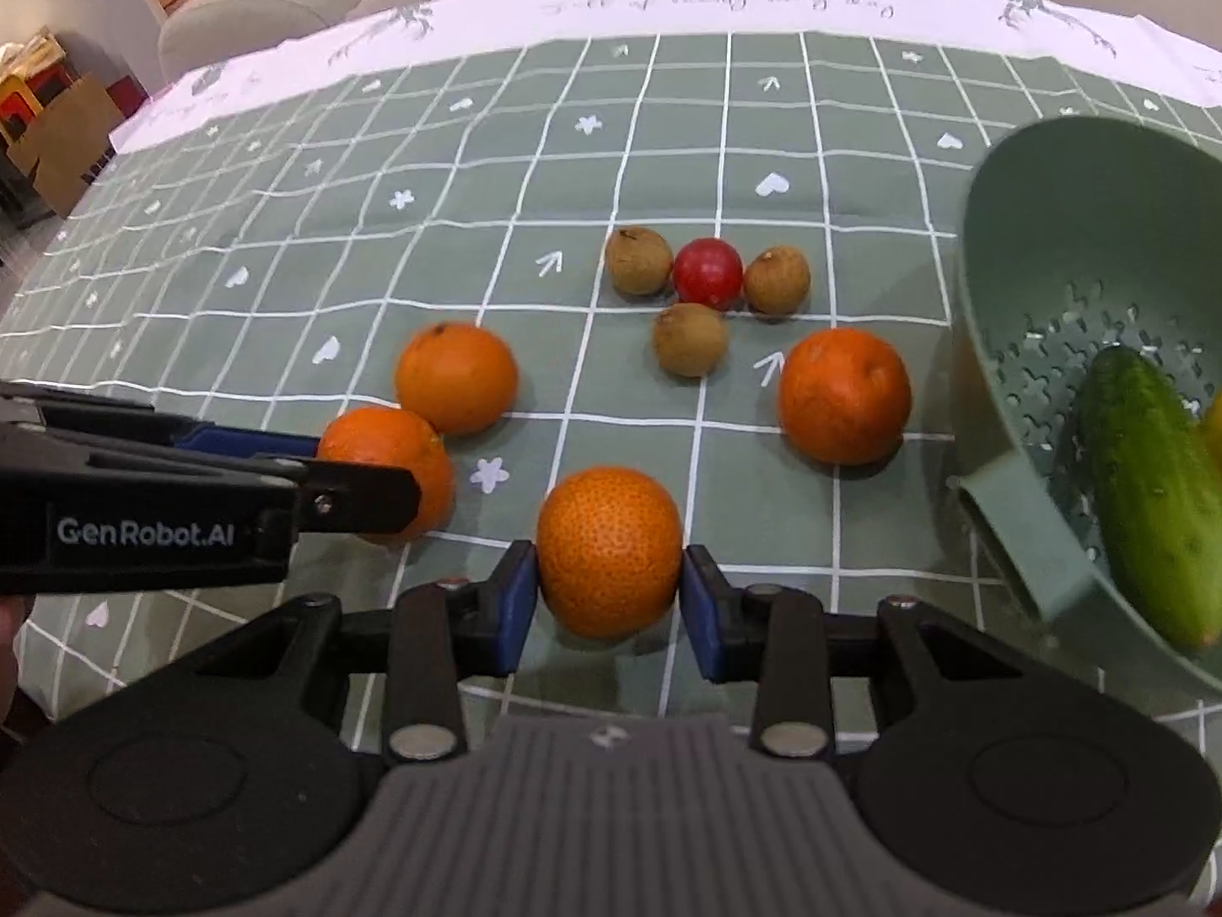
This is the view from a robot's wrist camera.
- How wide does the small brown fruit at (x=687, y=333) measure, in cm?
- 2.5 cm
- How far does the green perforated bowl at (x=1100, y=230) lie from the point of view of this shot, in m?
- 0.180 m
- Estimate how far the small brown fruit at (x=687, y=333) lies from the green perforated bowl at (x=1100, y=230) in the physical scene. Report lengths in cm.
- 16.9 cm
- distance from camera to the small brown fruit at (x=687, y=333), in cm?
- 21.0 cm
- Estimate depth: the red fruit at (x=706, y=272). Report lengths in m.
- 0.226 m
